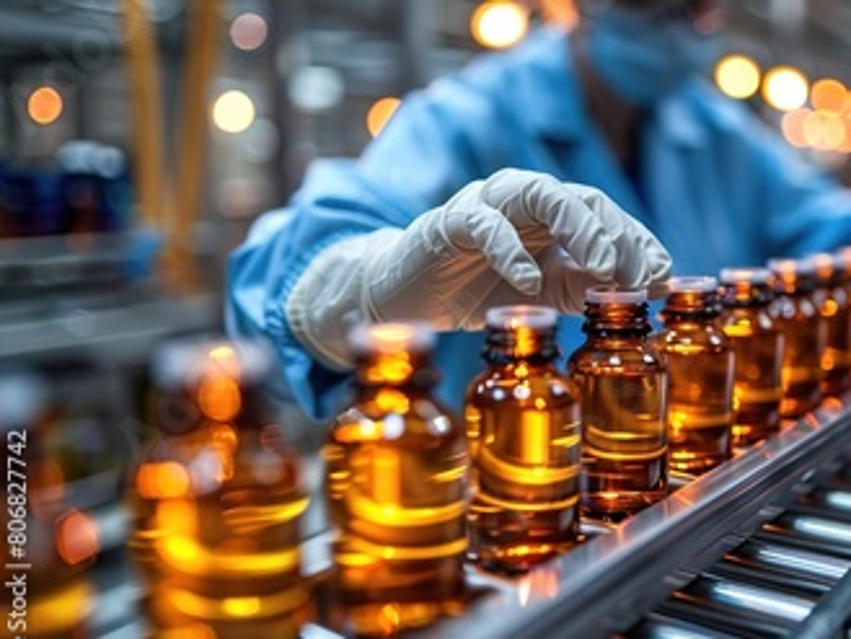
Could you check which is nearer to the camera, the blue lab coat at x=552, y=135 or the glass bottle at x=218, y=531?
The nearer one is the glass bottle.
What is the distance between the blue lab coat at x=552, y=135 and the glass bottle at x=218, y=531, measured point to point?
Approximately 78.8 centimetres.
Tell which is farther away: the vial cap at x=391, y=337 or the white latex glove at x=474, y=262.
That would be the white latex glove.
